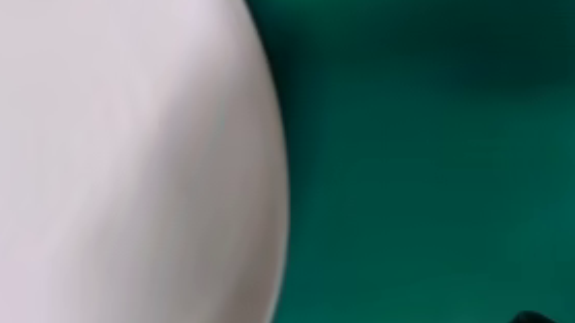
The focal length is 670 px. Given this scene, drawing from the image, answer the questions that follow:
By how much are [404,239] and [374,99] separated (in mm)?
34

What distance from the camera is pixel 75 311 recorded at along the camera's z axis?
0.19 meters

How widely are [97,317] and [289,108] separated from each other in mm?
82

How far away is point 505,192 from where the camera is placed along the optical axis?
15.5 centimetres

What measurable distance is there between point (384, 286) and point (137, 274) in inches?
2.55

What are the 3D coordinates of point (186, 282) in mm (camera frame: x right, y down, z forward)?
(-27, 32, 177)

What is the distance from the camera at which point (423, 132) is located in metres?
0.16

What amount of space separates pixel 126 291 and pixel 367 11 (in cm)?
9.8

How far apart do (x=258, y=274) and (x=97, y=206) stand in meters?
0.05

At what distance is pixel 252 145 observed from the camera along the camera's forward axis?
16.3 centimetres

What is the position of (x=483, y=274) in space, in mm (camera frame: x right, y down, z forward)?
(44, 25, 161)

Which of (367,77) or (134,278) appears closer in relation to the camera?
(367,77)

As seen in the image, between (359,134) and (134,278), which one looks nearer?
(359,134)

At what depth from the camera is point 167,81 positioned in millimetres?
165

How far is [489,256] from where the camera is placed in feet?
0.52

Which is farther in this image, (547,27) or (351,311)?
(351,311)

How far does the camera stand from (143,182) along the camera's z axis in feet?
0.57

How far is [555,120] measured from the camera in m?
0.15

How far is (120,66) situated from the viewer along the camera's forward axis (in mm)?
167

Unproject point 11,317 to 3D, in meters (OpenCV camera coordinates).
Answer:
(-0.082, 0.047, 0.195)

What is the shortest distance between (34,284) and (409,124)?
0.12m
